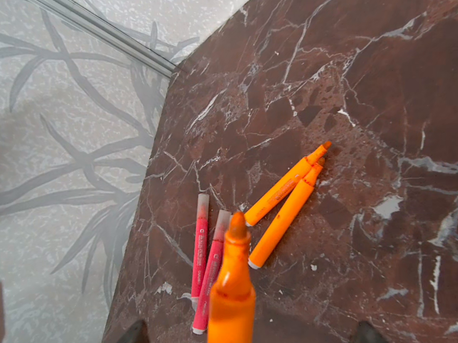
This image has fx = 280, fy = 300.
In the pointing direction, the distance still to close between the jaws and the orange pen near (x=297, y=172) is 0.184 m.
Compared with the jaws, the orange pen near (x=297, y=172) is off to the right.
The lateral correction needed for the pen cap near (x=202, y=208) is to the left.
Along the gripper's pointing direction, the pen cap near (x=202, y=208) lies ahead of the fingertips by 0.270 m.
